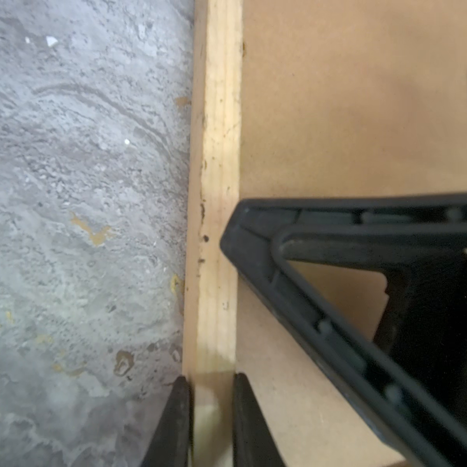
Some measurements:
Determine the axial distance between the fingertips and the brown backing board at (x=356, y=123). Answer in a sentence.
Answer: That'd be 72 millimetres.
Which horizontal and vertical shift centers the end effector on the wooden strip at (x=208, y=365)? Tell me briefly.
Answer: Roughly 0 millimetres right and 21 millimetres up.
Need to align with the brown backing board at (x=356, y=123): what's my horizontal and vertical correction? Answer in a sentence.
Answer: The move is 71 millimetres right and 78 millimetres up.
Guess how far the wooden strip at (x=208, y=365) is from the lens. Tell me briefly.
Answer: 79 millimetres, roughly.
